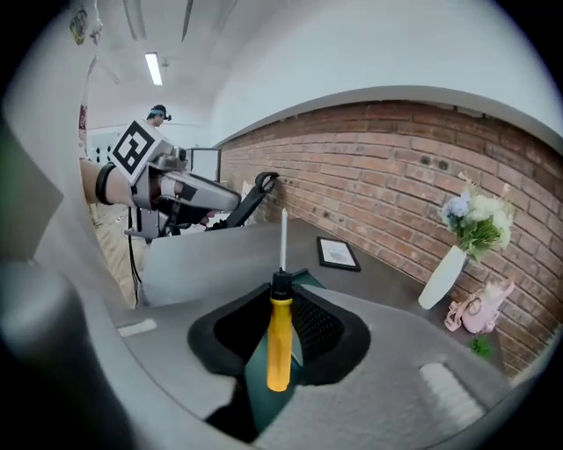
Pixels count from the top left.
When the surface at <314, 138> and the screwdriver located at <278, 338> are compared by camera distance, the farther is the surface at <314, 138>.
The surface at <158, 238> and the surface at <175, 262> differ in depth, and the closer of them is the surface at <175, 262>.
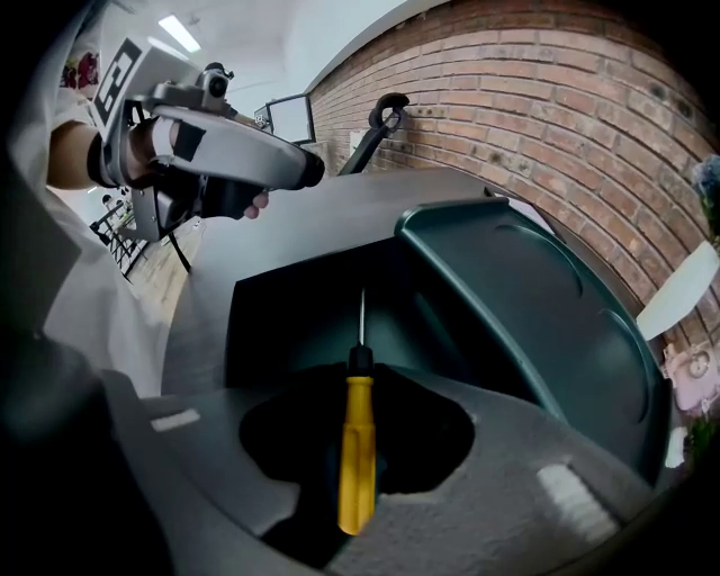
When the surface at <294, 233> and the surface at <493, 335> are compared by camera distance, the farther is the surface at <294, 233>.
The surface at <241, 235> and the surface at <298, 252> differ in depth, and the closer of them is the surface at <298, 252>.
